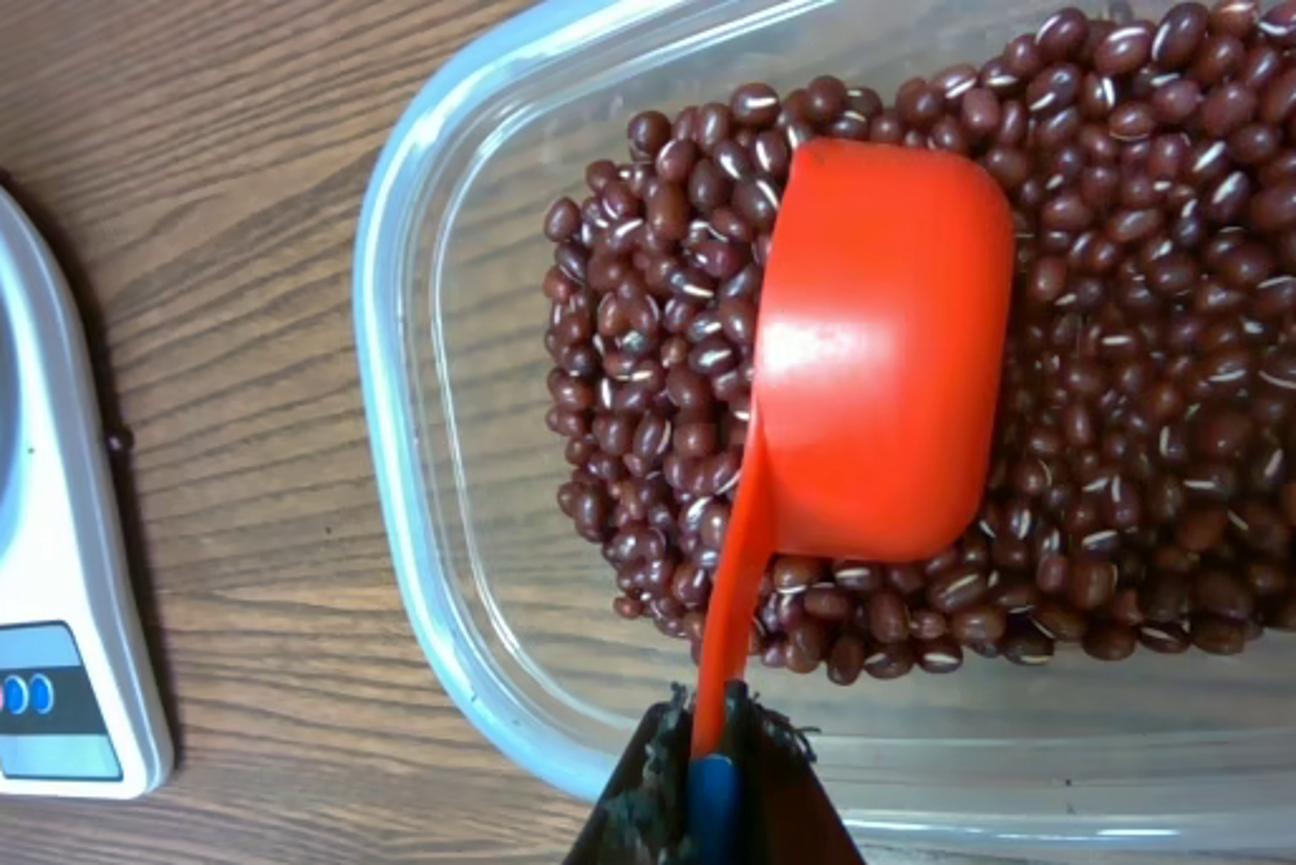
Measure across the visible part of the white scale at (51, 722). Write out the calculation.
Actual span: about 17.5 cm
Edges: (55, 266), (55, 795)
Span in the image = 795 - 266 = 529 px
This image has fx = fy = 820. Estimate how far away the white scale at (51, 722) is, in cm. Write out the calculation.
Distance from the camera = focal length * actual span / span in the image = 820 * 17.5 / 529 = 27.1 cm
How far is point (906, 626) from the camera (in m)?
0.128
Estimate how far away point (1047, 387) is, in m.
0.119
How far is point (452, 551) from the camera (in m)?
0.219
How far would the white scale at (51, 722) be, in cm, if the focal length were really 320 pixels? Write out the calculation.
Distance from the camera = focal length * actual span / span in the image = 320 * 17.5 / 529 = 10.6 cm
